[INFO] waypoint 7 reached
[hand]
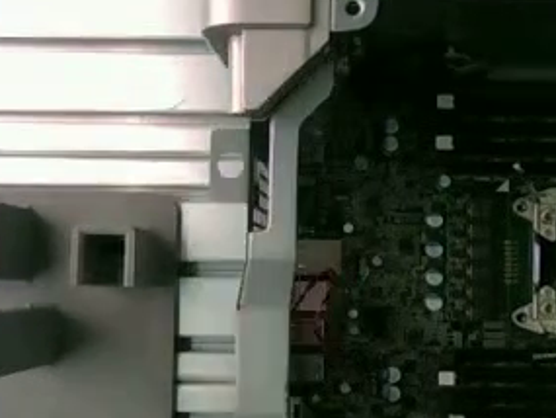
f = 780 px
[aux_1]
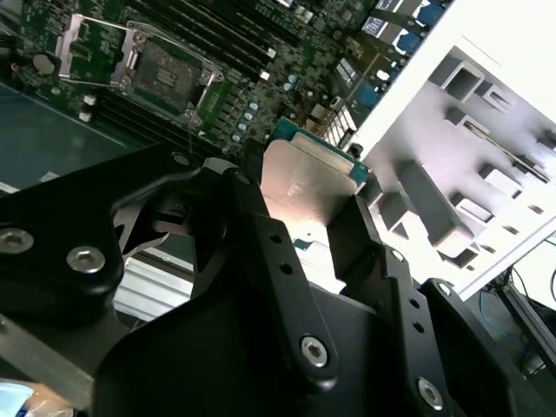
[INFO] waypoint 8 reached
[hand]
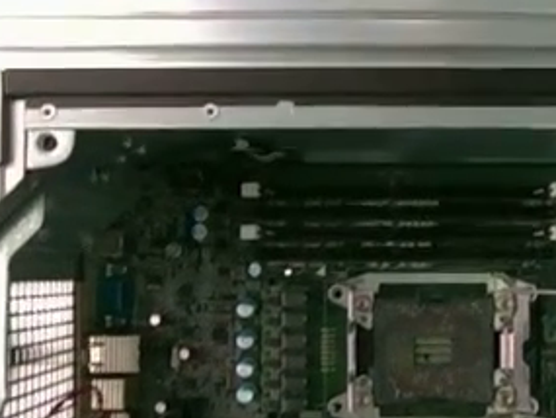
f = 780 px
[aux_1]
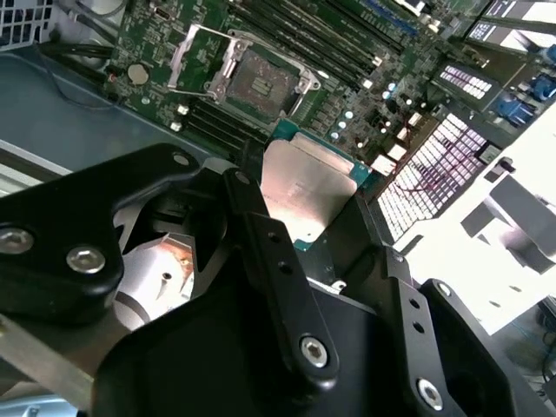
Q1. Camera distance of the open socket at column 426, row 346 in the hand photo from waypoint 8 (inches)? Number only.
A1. 14.6

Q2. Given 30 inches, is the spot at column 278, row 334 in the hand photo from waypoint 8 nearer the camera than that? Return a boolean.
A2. True

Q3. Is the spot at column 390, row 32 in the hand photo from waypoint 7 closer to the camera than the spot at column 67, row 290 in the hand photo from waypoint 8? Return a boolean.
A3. True

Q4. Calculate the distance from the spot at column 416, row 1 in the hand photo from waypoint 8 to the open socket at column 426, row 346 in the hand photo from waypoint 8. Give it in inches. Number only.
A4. 7.1

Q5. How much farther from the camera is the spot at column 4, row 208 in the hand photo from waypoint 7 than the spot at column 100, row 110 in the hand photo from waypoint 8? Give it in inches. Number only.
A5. 6.1

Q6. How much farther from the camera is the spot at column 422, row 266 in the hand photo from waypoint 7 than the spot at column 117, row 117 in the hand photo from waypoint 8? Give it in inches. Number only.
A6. 5.5

